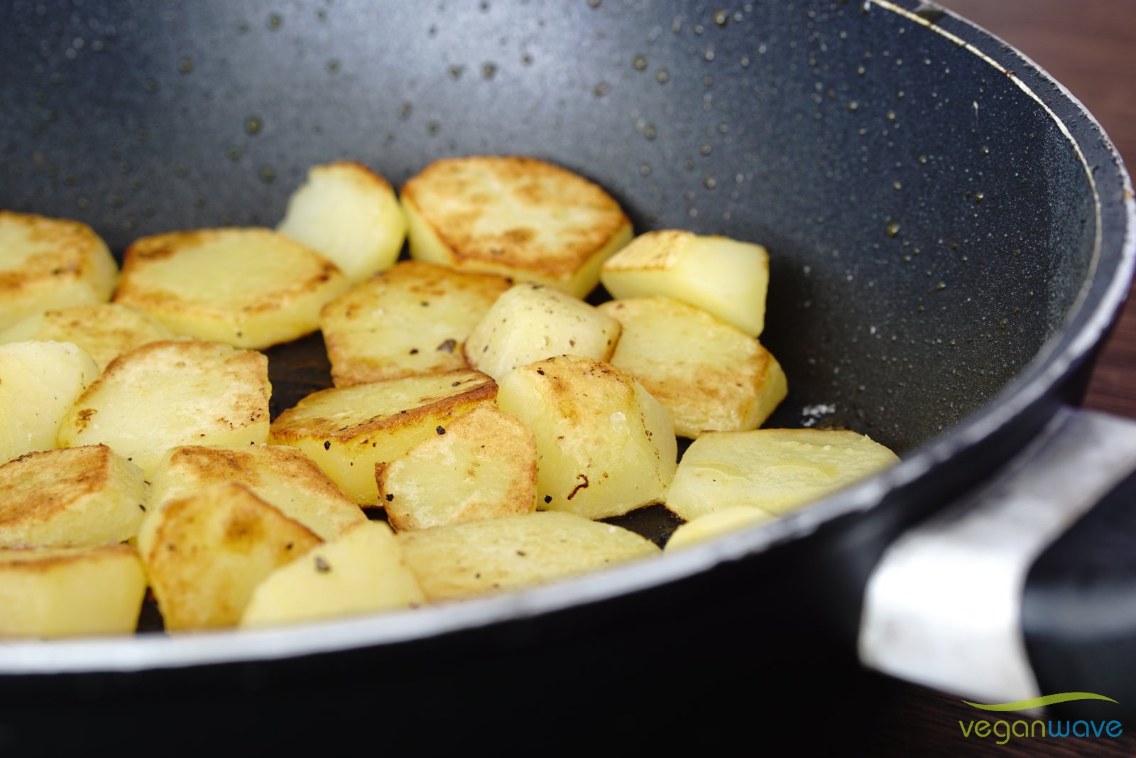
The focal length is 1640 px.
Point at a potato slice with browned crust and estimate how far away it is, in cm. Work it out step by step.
Location: (231, 285)
Edges: (124, 276), (342, 292)
Apparent span = √((342 − 124)² + (292 − 276)²) = 219 px
Real span ≈ 4.7 cm
Distance = focal length × real span ÷ apparent span = 1640 × 4.7 ÷ 219 = 35.2 cm
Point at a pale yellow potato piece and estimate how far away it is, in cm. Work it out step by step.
Location: (514, 553)
Edges: (407, 562), (652, 542)
Apparent span = √((652 − 407)² + (562 − 542)²) = 246 px
Real span ≈ 3.8 cm
Distance = focal length × real span ÷ apparent span = 1640 × 3.8 ÷ 246 = 25.3 cm
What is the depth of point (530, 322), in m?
0.311
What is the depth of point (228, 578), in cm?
23.4
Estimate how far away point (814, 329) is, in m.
0.338
